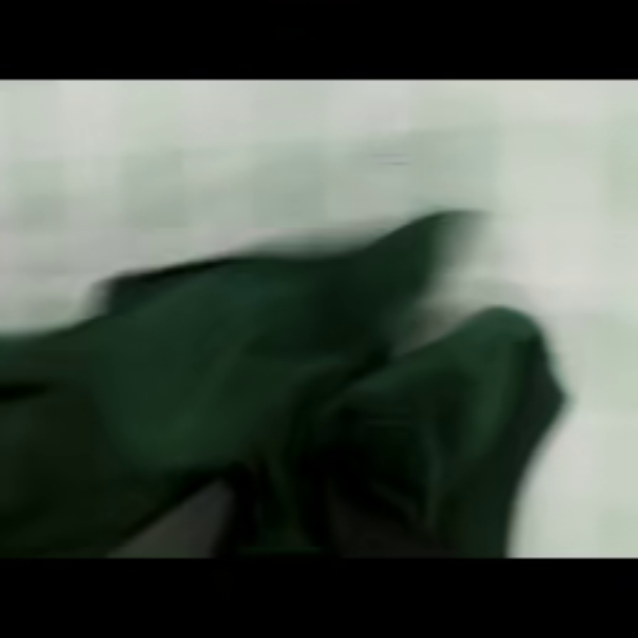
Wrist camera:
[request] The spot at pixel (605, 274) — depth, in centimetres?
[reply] 26.6 cm.
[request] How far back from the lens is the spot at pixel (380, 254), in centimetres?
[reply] 27.2 cm.
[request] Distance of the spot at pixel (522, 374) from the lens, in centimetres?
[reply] 26.3 cm.
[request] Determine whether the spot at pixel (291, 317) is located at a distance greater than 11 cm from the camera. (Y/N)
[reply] Y.
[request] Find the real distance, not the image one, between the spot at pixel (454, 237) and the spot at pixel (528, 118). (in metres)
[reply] 0.057 m.
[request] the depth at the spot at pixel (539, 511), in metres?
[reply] 0.290 m.
